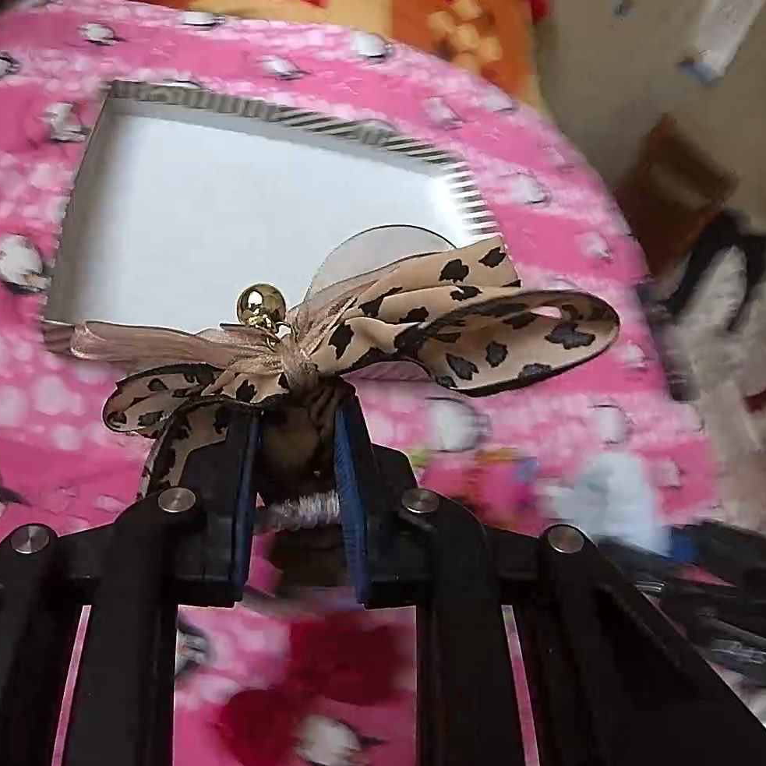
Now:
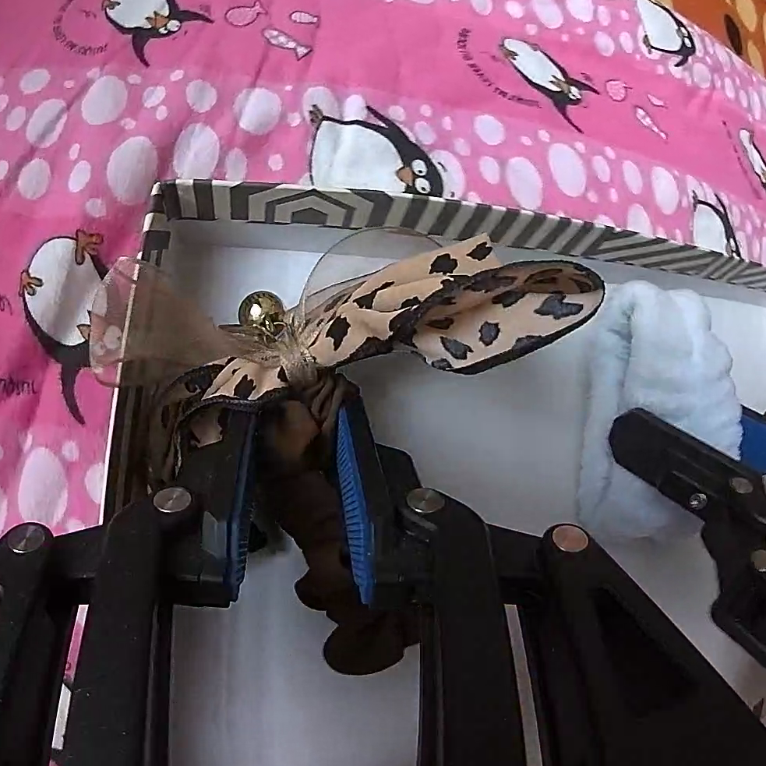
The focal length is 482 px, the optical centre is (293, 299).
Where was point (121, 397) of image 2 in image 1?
[94, 126]
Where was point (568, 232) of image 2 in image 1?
[263, 109]
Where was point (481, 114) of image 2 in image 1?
[242, 83]
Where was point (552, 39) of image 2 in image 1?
[294, 55]
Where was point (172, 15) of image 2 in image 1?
[112, 38]
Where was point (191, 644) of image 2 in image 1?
[97, 229]
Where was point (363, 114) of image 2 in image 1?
[188, 80]
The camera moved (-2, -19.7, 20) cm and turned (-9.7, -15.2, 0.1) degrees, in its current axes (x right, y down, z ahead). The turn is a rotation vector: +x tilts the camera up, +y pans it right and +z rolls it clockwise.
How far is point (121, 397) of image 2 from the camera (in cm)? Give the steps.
In image 1: (94, 126)
Lens distortion: too large to triangulate
Estimated depth: about 10.5 cm
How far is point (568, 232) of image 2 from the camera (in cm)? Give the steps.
In image 1: (263, 109)
Lens distortion: too large to triangulate
Estimated depth: about 13.9 cm
